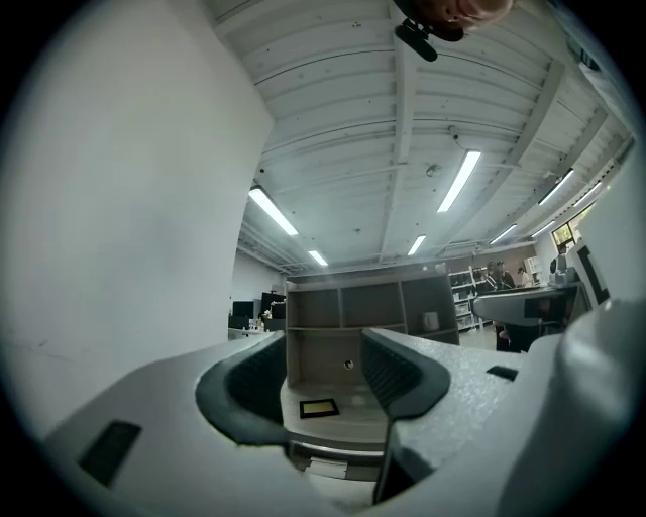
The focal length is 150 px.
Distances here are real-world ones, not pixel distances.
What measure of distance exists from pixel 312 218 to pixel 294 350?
248.6 centimetres

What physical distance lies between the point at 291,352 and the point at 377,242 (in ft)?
12.157

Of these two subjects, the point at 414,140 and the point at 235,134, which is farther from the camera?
the point at 414,140

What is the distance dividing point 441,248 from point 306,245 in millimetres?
3848

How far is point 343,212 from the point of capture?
2.772 m

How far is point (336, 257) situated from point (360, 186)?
2776mm

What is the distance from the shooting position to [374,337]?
7.8cm

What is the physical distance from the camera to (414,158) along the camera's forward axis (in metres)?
1.622

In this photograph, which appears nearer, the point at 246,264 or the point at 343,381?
the point at 343,381

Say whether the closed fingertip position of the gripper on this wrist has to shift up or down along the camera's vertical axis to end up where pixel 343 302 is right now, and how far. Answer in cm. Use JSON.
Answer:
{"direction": "down", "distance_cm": 19.2}

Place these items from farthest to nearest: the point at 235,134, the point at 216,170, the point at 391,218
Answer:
1. the point at 391,218
2. the point at 235,134
3. the point at 216,170

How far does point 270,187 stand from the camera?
2.084m

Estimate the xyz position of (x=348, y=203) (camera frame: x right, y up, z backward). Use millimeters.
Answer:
(414, 927, -2526)

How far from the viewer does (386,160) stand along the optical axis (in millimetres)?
1701

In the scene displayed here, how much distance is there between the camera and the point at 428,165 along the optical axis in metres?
1.472

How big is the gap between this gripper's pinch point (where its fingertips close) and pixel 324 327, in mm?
734

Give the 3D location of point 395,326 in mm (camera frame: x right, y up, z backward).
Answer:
(330, -327, -641)

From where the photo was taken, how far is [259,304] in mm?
4098

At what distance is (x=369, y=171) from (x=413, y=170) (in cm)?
71.2

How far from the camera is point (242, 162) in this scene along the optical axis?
0.778 meters

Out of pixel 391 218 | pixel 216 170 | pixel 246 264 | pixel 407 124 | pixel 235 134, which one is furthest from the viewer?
pixel 246 264

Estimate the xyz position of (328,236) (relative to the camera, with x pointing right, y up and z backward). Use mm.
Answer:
(92, 488, -3624)

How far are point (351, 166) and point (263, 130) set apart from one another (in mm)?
1198

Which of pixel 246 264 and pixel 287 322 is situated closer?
pixel 287 322

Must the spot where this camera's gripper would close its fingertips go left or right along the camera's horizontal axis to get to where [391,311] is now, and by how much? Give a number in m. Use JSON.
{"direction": "right", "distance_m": 0.331}

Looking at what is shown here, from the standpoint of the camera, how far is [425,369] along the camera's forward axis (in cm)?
4.2

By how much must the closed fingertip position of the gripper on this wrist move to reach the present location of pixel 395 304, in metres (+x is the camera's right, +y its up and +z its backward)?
(0.352, -0.190, -0.611)
